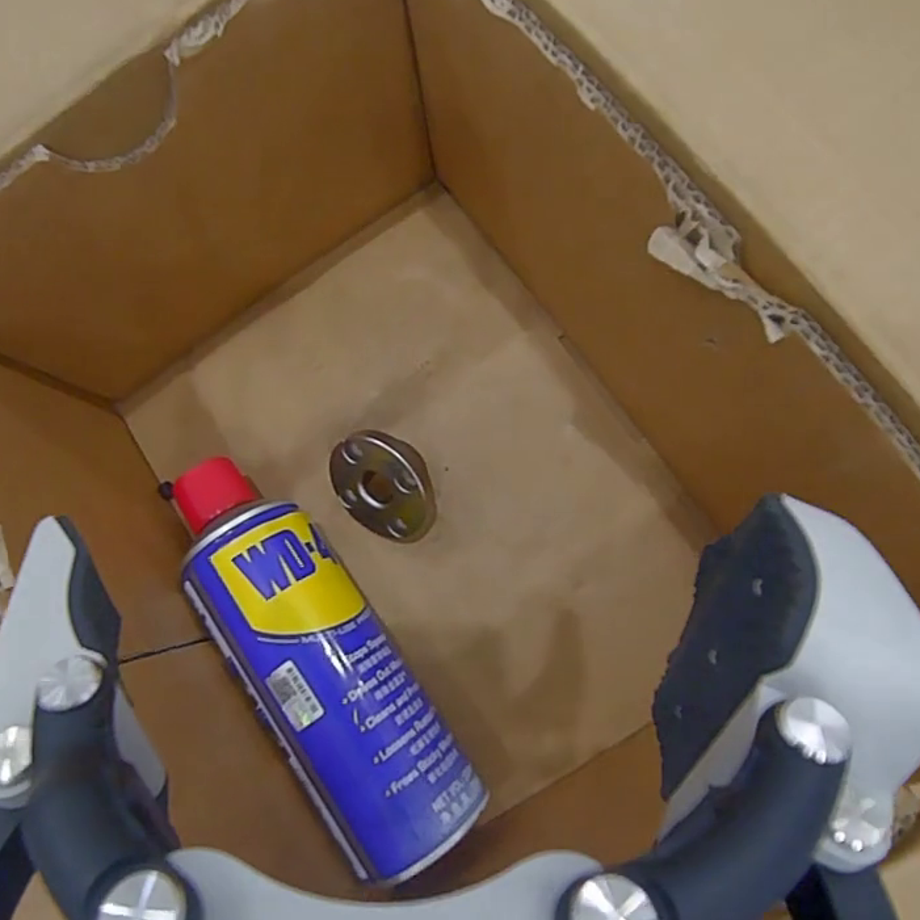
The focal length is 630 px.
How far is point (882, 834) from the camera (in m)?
0.073
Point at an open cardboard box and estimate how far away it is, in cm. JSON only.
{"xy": [769, 83], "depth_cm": 15.2}
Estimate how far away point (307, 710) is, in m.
0.251
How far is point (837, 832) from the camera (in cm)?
7.3
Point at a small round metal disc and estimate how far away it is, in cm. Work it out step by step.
Pixel: (378, 484)
Edges: (341, 440), (430, 530)
Size in the image = √((430 − 341)² + (530 − 440)²) = 127 px
Physical size ≈ 5.9 cm
Distance = focal length × physical size / size in the image = 630 × 5.9 / 127 = 29.3 cm
